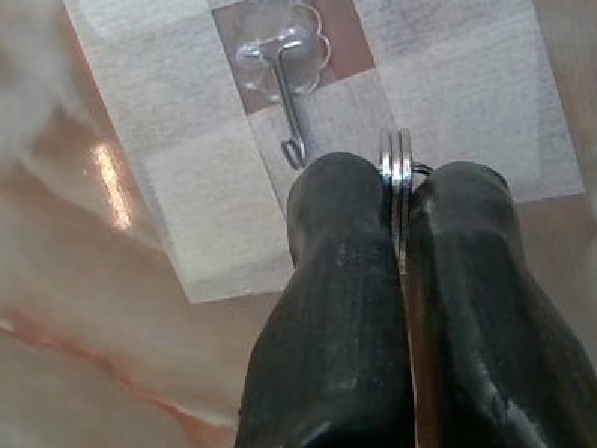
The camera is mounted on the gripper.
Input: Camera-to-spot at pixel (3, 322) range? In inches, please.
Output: Its depth is about 8.0 in.
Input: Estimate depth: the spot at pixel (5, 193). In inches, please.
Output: Roughly 7.1 in from the viewpoint.
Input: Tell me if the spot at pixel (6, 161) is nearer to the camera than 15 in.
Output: Yes.
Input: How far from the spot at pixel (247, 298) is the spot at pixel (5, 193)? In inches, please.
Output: I'd say 3.0 in.
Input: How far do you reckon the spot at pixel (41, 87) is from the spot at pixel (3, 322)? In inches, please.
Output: About 3.2 in.
